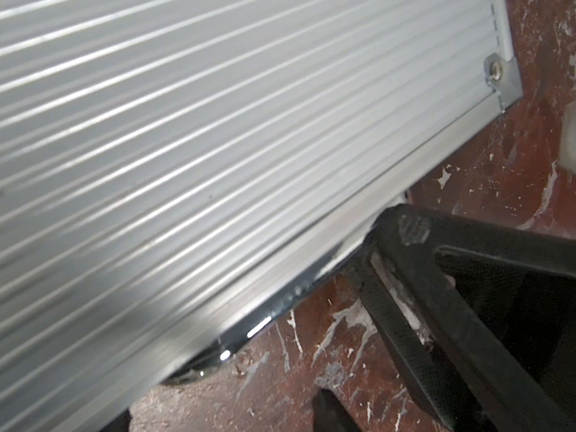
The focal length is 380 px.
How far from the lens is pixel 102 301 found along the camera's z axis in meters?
0.069

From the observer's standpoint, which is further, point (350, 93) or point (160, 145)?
point (350, 93)

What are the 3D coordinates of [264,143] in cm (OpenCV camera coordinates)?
(-0.6, -1.6, 8.9)

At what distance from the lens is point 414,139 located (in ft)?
0.404

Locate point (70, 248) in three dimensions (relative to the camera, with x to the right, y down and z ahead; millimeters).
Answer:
(-40, 6, 64)

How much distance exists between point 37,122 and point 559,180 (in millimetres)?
378

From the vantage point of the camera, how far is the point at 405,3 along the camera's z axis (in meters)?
0.116

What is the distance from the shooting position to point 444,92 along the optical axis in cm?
13.1

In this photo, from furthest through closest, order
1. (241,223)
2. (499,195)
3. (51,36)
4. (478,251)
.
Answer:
1. (499,195)
2. (478,251)
3. (241,223)
4. (51,36)

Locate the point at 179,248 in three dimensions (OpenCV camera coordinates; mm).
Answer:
(-23, 6, 78)

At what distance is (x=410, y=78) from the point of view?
0.120 metres

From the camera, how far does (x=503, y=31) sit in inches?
5.83

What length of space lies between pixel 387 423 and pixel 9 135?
23.4 cm

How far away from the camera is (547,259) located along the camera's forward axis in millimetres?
122

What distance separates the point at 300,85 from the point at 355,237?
41 mm

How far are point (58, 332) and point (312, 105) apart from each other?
74mm

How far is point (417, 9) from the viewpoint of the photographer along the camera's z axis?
120 mm

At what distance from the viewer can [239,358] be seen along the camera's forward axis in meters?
0.165

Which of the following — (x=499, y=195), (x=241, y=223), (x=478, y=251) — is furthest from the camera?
(x=499, y=195)

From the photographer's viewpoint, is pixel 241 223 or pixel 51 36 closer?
pixel 51 36

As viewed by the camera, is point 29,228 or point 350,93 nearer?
point 29,228

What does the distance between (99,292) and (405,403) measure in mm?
217

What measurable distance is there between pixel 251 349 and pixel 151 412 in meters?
0.047
